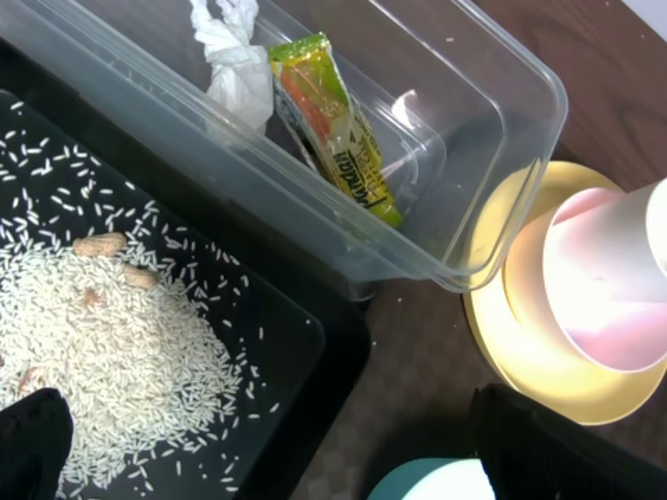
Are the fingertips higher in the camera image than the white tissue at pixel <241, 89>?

no

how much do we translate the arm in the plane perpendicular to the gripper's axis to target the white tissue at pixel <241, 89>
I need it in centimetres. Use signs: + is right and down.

[-1.4, -4.2]

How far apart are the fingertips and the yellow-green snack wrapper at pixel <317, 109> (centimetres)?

22.2

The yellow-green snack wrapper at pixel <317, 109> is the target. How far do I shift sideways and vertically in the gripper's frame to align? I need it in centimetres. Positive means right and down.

[3.1, -2.9]

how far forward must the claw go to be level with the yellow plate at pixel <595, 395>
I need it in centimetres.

16.8

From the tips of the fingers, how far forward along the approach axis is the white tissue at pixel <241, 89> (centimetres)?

19.8

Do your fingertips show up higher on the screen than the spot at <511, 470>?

yes

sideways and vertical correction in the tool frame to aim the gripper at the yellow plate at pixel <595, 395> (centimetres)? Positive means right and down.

[23.1, 15.7]

